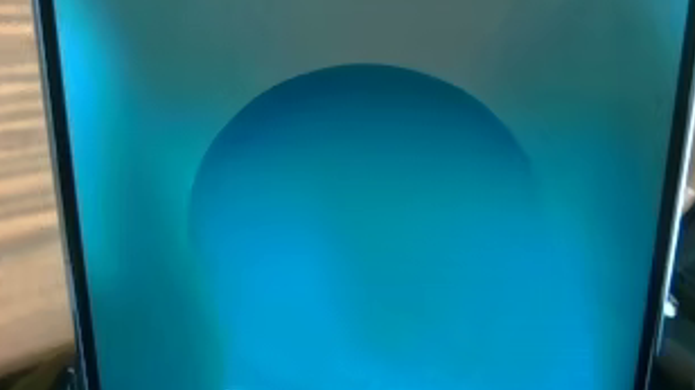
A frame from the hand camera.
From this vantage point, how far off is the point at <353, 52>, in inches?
about 3.1 inches
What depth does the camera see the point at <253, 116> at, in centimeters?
about 8.2 centimeters
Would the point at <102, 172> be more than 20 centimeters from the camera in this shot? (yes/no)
no
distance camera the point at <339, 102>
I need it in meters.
about 0.081 meters
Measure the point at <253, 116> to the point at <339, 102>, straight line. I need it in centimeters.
about 1.0 centimeters
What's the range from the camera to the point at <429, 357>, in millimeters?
about 92 millimeters
